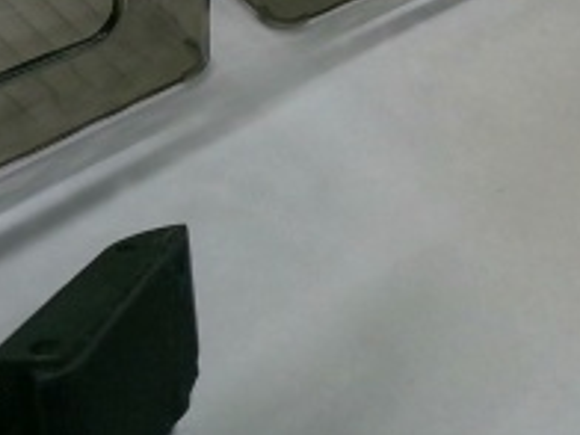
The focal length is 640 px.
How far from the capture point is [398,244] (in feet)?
0.609

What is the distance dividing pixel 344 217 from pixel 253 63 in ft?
0.228

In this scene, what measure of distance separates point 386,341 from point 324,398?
0.023 m

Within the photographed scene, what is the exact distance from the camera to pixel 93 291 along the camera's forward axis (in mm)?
81

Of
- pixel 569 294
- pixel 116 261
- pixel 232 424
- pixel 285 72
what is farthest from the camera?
pixel 285 72

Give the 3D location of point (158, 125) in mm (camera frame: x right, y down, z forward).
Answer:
(-39, -28, 204)

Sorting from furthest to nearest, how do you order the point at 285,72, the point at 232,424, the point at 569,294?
1. the point at 285,72
2. the point at 569,294
3. the point at 232,424

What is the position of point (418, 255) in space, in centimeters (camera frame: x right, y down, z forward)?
(3.8, 1.1, 18.4)

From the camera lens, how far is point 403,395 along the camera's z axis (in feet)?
0.522

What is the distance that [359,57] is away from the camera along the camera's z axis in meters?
0.232

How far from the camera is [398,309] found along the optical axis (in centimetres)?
17.3

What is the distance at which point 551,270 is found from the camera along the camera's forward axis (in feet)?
0.605

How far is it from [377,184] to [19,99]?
0.101m

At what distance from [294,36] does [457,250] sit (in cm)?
10.1

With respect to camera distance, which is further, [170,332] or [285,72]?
[285,72]

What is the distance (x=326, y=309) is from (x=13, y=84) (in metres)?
0.097

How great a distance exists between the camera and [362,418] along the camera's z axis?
6.10 inches

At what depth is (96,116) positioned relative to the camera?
198mm

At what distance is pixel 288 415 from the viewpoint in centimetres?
15.4

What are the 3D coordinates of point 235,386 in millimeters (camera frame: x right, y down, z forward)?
(-13, 41, 158)

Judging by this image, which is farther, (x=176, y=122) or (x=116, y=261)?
(x=176, y=122)

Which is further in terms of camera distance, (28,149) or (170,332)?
(28,149)
